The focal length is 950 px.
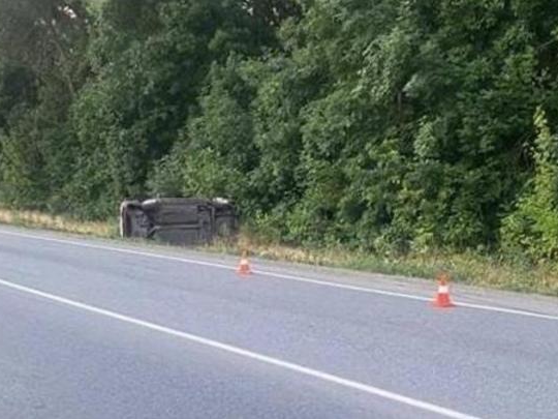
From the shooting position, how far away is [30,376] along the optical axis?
746 centimetres

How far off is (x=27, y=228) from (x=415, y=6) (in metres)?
14.9

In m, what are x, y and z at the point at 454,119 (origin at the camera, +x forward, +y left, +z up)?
(17.87, -3.29, 1.69)

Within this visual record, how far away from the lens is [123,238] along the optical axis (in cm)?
2352

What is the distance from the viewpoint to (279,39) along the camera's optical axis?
87.7ft

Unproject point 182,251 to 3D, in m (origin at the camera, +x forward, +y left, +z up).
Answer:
(19.54, 2.00, -0.88)

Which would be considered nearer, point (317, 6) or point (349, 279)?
point (349, 279)

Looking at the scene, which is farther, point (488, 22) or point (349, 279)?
point (488, 22)

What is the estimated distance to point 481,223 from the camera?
17.5 meters

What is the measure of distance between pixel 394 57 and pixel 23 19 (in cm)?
2261

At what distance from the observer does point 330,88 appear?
71.3ft

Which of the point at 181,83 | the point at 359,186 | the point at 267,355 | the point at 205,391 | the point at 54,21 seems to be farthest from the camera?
the point at 54,21

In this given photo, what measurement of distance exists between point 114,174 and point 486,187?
16343mm

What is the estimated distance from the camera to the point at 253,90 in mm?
25991

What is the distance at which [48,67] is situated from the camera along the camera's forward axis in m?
38.4

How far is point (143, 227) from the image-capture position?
23622mm

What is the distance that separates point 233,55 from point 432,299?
17.2 m

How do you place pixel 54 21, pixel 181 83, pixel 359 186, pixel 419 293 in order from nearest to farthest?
pixel 419 293
pixel 359 186
pixel 181 83
pixel 54 21

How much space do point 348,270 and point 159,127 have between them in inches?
626

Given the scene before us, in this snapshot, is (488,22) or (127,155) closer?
(488,22)

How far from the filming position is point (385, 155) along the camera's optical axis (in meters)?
18.9

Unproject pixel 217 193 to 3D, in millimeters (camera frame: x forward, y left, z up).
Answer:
(25175, 1638, 413)

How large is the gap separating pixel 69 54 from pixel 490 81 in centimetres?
2348
